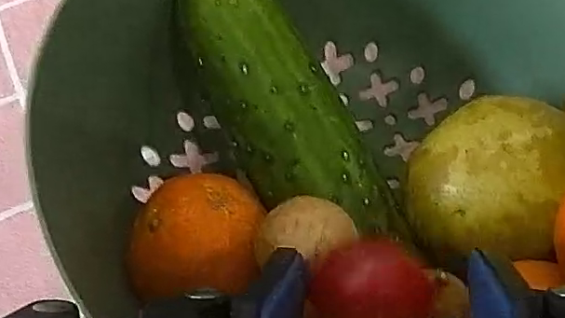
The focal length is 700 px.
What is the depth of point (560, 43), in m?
0.241
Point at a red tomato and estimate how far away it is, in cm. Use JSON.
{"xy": [372, 288], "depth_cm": 14.9}
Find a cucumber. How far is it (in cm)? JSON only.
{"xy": [271, 101], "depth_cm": 19.7}
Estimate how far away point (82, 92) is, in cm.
17.5
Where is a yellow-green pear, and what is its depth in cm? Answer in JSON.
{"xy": [487, 173], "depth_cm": 19.4}
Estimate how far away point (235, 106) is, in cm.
19.9
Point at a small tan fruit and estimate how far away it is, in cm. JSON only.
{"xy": [301, 224], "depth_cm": 17.0}
